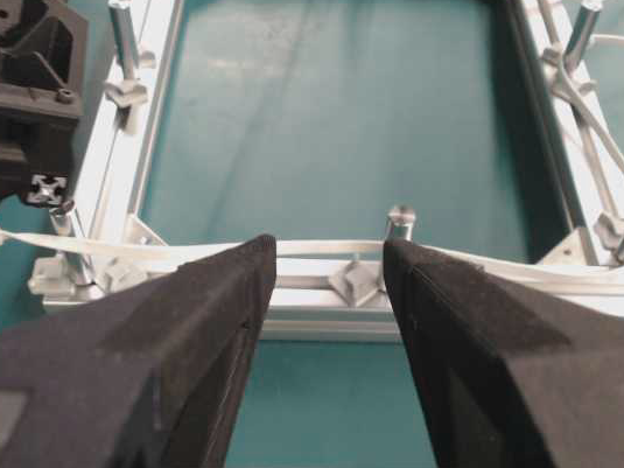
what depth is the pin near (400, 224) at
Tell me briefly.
0.325 m.
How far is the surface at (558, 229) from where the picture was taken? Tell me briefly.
That's 0.428 m.
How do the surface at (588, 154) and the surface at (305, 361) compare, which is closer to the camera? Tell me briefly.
The surface at (305, 361) is nearer.
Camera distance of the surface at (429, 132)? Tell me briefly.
About 0.475 m from the camera.
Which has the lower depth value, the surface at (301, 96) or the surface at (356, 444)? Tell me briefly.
The surface at (356, 444), it seems.
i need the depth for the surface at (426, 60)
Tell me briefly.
0.522 m, roughly.
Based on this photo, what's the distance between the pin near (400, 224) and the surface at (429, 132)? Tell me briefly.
Close to 0.166 m.
